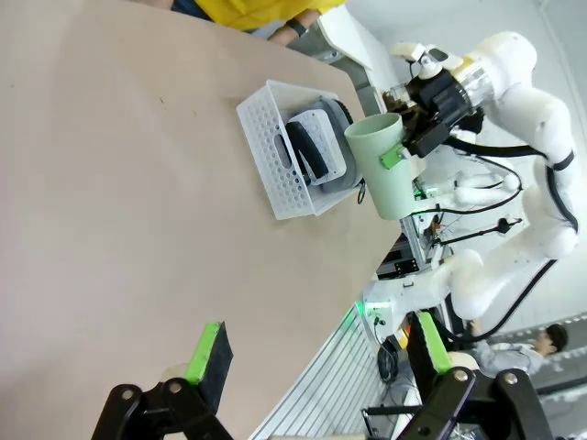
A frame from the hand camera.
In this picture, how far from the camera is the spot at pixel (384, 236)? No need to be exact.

959 mm.

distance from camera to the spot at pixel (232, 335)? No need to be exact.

390 mm.

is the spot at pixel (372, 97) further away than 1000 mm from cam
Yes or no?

Yes.

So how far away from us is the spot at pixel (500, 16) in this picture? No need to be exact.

2270 mm.

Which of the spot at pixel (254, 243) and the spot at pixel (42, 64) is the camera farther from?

The spot at pixel (254, 243).

